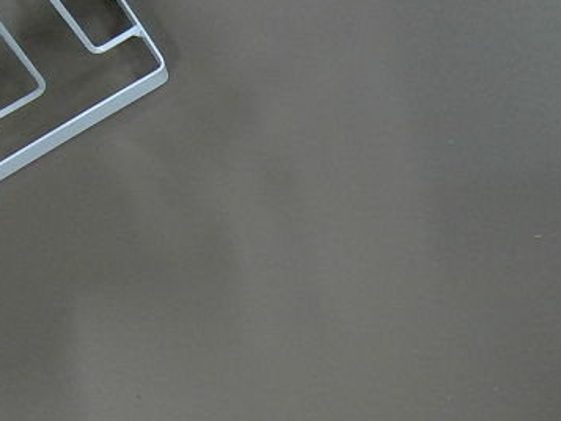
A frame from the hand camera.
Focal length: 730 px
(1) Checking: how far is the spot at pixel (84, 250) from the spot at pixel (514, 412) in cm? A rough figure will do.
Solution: Around 22 centimeters.
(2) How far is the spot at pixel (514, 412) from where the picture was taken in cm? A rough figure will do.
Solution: 34 centimeters.
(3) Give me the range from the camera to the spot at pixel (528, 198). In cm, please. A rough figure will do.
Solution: 37 centimeters.
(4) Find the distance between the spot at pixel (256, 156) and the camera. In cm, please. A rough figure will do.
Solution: I'd estimate 38 centimeters.
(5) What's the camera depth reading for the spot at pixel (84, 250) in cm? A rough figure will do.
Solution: The spot at pixel (84, 250) sits about 36 centimeters away.
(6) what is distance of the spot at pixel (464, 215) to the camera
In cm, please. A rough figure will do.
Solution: The spot at pixel (464, 215) sits about 37 centimeters away.
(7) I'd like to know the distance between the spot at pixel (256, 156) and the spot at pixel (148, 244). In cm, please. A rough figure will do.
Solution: I get 7 centimeters.
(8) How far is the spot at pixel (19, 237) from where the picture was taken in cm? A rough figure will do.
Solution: 36 centimeters.
